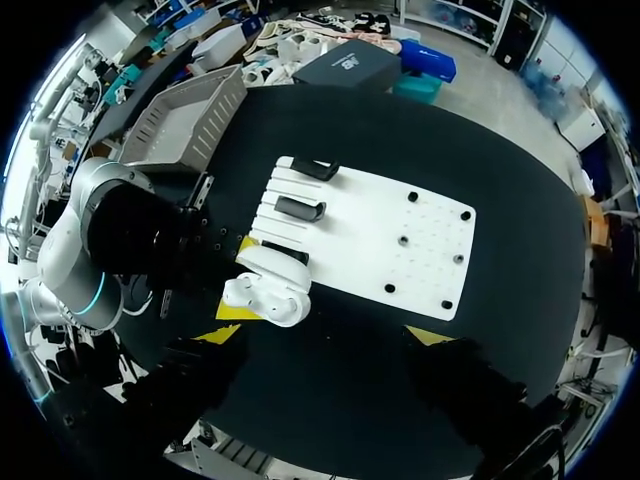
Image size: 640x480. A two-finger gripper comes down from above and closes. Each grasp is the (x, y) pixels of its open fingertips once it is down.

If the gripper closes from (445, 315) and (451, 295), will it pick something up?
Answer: Yes

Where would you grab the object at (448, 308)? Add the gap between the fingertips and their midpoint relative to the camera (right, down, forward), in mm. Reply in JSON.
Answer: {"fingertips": [[442, 317], [452, 293]], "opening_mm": 33, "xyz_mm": [156, 69, 229]}

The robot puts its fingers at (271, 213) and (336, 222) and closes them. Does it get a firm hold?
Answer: Yes

